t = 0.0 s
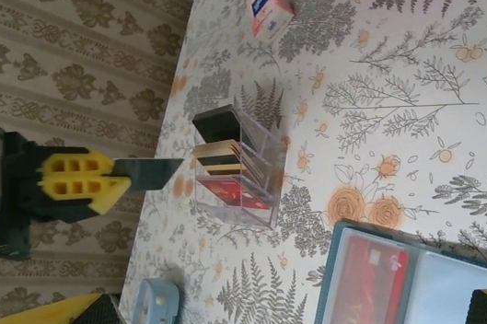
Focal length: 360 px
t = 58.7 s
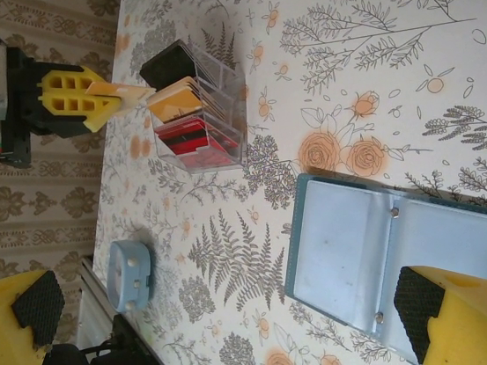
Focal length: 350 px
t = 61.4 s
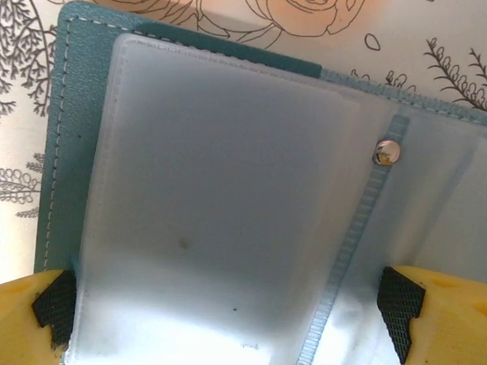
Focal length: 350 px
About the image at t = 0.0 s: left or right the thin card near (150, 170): Left.
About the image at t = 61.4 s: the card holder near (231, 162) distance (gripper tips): 1.4 in.
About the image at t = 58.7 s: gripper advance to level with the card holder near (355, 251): 4.6 in.
